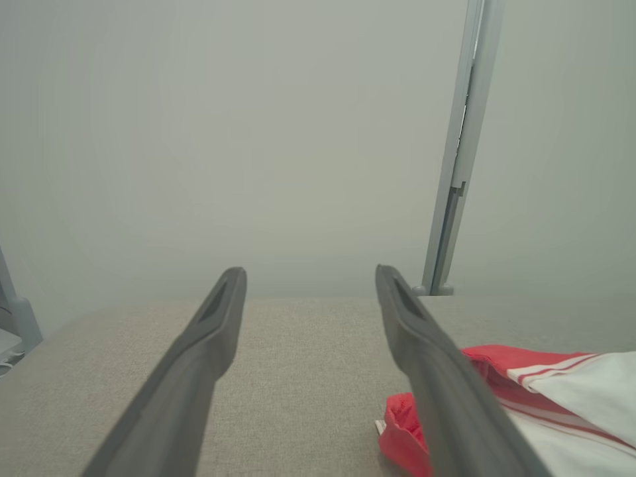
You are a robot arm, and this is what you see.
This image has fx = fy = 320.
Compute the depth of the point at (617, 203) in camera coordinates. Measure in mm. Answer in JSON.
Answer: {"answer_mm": 786}
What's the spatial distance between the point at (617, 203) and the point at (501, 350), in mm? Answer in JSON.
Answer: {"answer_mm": 789}
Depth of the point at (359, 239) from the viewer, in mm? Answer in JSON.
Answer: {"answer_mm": 760}
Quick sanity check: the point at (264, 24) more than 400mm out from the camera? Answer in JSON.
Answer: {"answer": true}
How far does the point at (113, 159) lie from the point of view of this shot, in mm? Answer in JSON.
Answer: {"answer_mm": 643}
